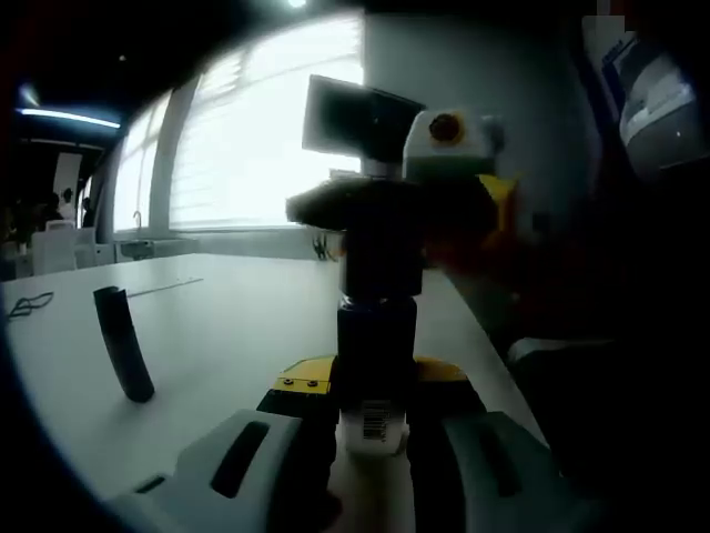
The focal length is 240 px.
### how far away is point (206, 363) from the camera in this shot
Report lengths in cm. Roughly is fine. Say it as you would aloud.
Sixteen centimetres.

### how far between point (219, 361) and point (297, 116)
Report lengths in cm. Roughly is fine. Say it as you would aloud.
One hundred fifty-two centimetres.

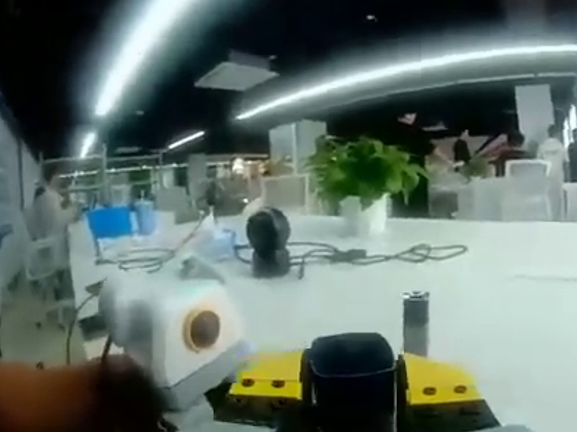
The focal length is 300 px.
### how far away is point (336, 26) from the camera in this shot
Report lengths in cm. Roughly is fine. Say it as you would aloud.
Two hundred ninety-two centimetres.

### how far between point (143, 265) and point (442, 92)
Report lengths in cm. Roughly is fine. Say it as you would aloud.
Five hundred thirty-nine centimetres.

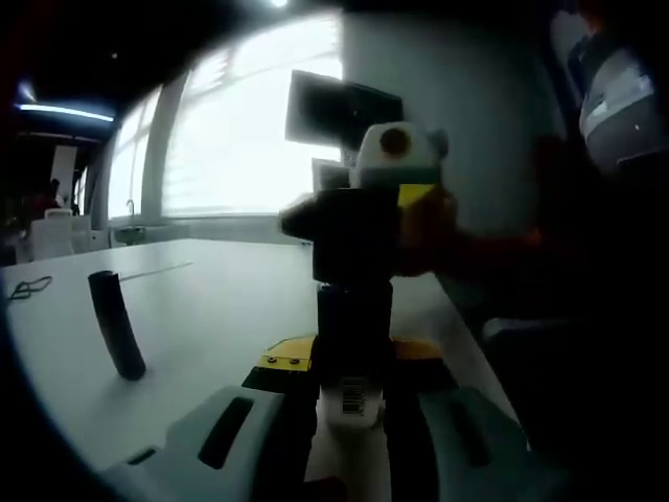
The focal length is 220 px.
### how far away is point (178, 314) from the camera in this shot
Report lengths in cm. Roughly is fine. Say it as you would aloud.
Twenty-one centimetres.

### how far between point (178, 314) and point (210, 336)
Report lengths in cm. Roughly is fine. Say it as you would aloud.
Eight centimetres.

